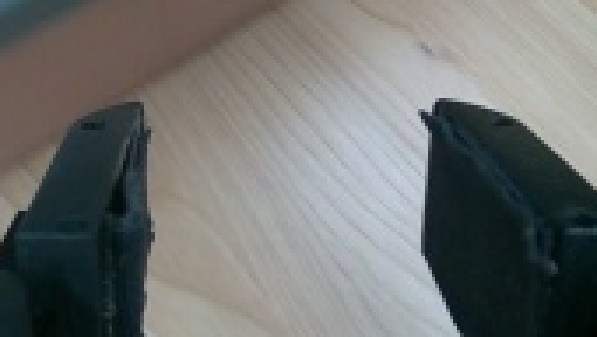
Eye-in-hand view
Operator: What's the camera's distance to the surface at (x=402, y=8) (centimeters)?
Robot: 26.7 cm.
Operator: How far is the surface at (x=201, y=149) from me, looking through this camera (centimeters)?
Robot: 24.1 cm.
Operator: How far does the surface at (x=187, y=296) lie from the point of view of this shot (centimeters)?
Robot: 22.4 cm.
Operator: distance from camera to the surface at (x=475, y=240) (centimeters)?
Robot: 9.0 cm.
Operator: Along the viewing direction, how far away is the surface at (x=331, y=29) (centimeters)?
Robot: 26.1 cm.
